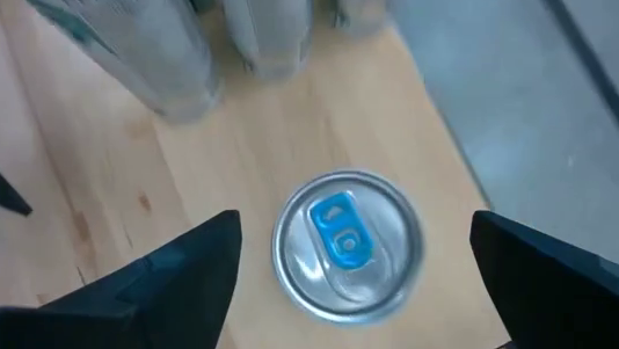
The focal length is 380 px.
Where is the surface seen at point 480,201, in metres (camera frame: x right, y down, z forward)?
(0.190, 0.029, 0.407)

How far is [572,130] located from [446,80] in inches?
16.90

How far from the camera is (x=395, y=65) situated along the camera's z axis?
0.435 metres

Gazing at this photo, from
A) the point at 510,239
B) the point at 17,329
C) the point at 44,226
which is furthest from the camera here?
the point at 44,226

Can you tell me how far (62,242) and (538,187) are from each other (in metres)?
1.191

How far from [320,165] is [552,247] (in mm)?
341

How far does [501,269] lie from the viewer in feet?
0.293

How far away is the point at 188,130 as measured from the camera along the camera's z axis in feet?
1.376

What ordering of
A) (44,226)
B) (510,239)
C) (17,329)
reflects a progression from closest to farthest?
1. (17,329)
2. (510,239)
3. (44,226)

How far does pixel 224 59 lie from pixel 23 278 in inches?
12.01

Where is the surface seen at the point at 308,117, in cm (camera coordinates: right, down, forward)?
(0.0, -6.4, 42.4)

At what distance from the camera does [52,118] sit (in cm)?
41.9

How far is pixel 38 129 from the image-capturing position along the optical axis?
417 millimetres

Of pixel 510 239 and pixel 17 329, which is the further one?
pixel 510 239

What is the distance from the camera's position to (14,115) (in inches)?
16.49

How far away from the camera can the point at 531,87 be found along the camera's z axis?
45.70 inches

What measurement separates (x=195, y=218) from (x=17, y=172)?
7.56 inches

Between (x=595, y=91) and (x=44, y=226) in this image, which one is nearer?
(x=44, y=226)

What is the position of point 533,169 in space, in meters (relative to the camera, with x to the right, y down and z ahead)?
(0.692, -0.014, 1.118)

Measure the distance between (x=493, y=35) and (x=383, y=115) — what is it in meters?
1.002

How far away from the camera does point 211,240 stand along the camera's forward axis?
3.36 inches

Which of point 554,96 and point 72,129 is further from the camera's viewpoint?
point 554,96

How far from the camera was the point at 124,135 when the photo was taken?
41.7 centimetres
